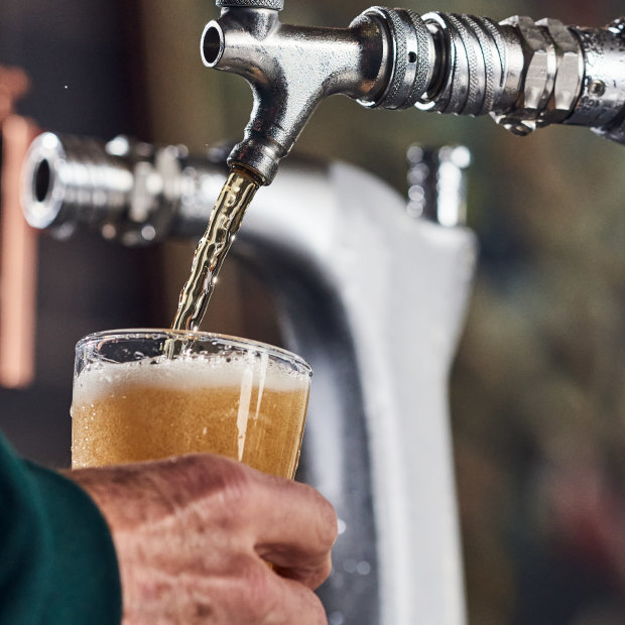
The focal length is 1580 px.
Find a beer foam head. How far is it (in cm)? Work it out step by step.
Location: (189, 374)
Edge pixels: (78, 376), (305, 372)
Size in pixels = sqrt((305 - 78)**2 + (376 - 372)**2) = 227 px
Physical size ~ 8.4 cm
Depth = focal length * physical size / size in pixels = 1580 * 8.4 / 227 = 58.5 cm
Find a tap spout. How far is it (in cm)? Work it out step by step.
Location: (301, 72)
Edge pixels: (207, 66), (432, 45)
Size in pixels = sqrt((432 - 207)**2 + (66 - 45)**2) = 226 px
Physical size ~ 8.0 cm
Depth = focal length * physical size / size in pixels = 1580 * 8.0 / 226 = 55.9 cm
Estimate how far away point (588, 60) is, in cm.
59.7
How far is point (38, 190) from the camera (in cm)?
82.3
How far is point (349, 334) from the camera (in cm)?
83.4
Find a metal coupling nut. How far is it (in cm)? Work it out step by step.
Location: (544, 75)
Edge pixels: (534, 129), (554, 19)
Size in pixels = sqrt((554 - 534)**2 + (129 - 19)**2) = 112 px
Physical size ~ 4.2 cm
Depth = focal length * physical size / size in pixels = 1580 * 4.2 / 112 = 59.2 cm
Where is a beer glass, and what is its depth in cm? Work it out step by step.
Location: (186, 398)
Edge pixels: (74, 392), (305, 406)
Size in pixels = sqrt((305 - 74)**2 + (406 - 392)**2) = 231 px
Physical size ~ 8.6 cm
Depth = focal length * physical size / size in pixels = 1580 * 8.6 / 231 = 58.8 cm
